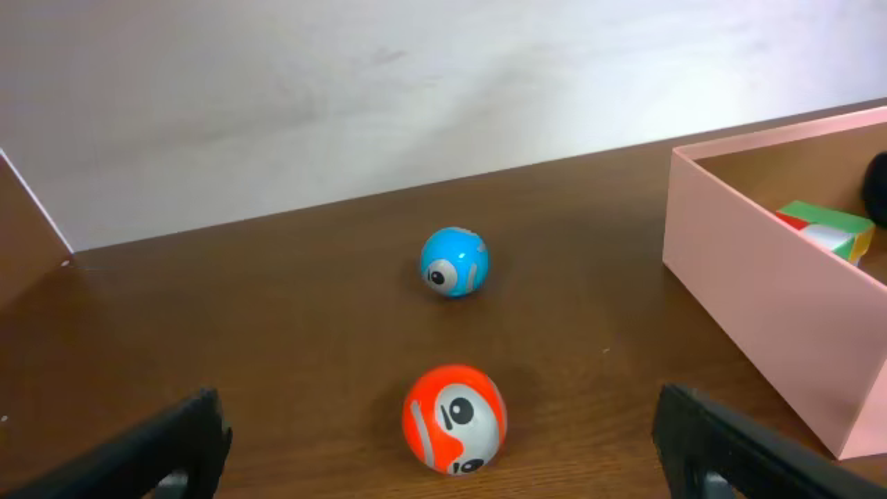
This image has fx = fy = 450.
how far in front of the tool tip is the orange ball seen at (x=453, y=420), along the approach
3.7 inches

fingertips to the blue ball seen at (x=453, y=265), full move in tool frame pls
right: 0.3 inches / down: 3.9 inches / forward: 9.9 inches

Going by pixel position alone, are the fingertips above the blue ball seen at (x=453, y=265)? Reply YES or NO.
NO

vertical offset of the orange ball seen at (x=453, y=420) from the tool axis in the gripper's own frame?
down: 4.1 inches

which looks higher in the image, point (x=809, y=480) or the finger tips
the finger tips

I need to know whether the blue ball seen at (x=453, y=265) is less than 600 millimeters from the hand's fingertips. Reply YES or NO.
YES

